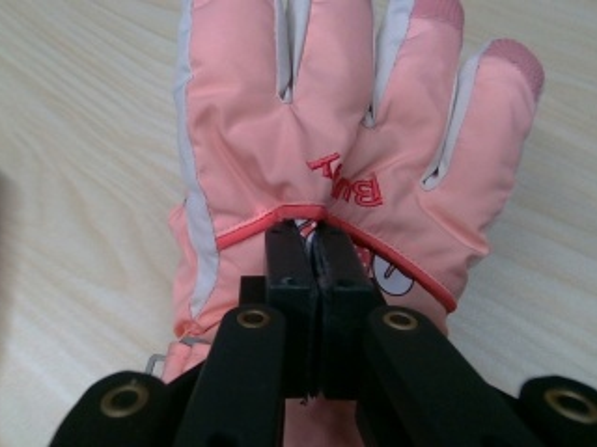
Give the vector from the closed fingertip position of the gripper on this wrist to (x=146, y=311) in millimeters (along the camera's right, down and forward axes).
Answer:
(-64, 32, 57)

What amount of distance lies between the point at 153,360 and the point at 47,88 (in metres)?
0.166

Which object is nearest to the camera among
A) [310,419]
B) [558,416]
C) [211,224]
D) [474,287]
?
[558,416]

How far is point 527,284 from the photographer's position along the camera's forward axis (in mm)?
167

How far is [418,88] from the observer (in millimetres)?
107

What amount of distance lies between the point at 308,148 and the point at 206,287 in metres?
0.046

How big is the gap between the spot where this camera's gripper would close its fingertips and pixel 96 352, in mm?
110

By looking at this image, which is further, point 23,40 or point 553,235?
point 23,40

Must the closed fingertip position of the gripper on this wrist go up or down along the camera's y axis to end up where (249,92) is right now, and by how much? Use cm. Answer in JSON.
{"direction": "up", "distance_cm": 3.8}

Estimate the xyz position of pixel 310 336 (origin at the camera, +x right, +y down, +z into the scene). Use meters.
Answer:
(0.002, 0.022, 0.078)

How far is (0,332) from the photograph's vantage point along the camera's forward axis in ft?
0.553

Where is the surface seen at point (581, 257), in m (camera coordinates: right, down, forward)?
(0.111, 0.014, 0.170)

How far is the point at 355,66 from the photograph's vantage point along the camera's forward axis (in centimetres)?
10.0

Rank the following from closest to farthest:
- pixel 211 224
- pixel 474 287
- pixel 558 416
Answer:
pixel 558 416 < pixel 211 224 < pixel 474 287

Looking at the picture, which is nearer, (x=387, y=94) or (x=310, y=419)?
(x=310, y=419)

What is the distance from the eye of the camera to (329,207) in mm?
116

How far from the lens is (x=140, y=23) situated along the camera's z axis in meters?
0.230

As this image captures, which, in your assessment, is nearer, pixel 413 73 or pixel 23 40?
pixel 413 73

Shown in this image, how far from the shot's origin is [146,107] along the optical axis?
0.684 ft

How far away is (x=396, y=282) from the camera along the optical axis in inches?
4.10

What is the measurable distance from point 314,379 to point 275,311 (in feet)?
0.064

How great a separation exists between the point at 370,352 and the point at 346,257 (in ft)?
0.077

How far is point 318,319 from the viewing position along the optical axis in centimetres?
8.0

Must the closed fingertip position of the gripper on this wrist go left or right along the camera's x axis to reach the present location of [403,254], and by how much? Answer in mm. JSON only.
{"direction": "right", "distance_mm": 27}

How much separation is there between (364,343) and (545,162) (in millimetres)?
156

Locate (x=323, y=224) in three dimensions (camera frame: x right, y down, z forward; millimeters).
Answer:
(6, 0, 105)

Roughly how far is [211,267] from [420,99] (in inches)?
2.76
